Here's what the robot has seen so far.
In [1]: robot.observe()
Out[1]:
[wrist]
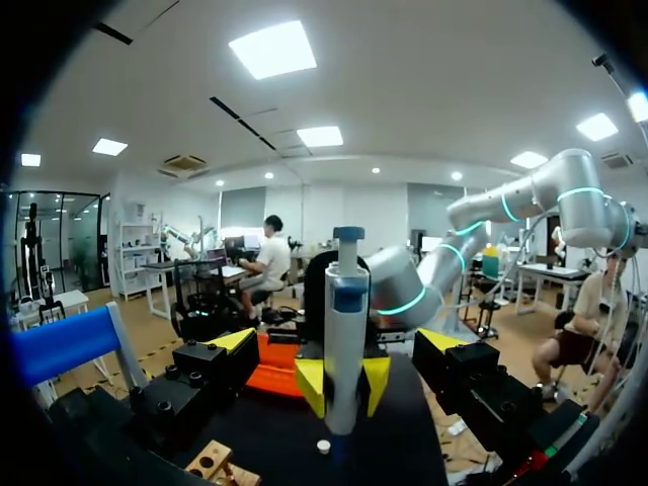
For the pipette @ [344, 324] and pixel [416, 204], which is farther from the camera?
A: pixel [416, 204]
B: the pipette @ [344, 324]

A

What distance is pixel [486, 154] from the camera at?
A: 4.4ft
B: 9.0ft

B

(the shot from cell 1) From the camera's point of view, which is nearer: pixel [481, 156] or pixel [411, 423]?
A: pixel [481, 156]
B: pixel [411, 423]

B

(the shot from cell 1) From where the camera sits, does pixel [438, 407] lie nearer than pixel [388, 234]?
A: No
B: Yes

B

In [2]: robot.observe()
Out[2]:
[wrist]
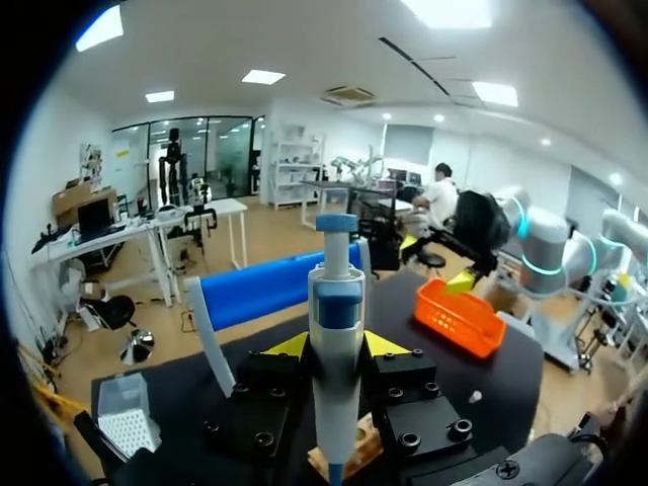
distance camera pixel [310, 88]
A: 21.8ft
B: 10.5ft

B

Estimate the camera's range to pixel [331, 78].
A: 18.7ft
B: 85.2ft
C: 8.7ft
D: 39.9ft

C

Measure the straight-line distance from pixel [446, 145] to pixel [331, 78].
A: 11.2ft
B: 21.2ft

A

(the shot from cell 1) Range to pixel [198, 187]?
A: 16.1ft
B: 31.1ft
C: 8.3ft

A

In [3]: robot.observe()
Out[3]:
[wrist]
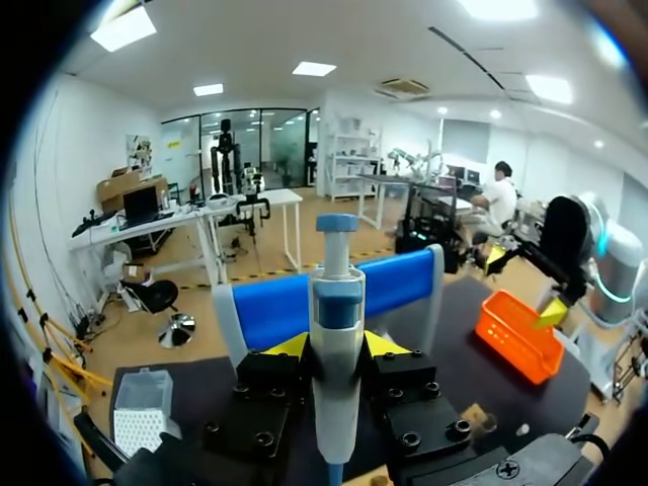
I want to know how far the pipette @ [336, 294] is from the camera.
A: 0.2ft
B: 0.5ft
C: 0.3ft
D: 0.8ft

C

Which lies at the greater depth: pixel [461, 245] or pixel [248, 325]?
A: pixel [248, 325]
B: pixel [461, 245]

B

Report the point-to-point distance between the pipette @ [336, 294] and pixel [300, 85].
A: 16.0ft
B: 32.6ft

A

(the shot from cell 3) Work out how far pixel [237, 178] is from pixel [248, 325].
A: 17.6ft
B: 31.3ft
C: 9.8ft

C

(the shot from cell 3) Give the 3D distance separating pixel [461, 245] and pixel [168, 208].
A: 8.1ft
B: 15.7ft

A

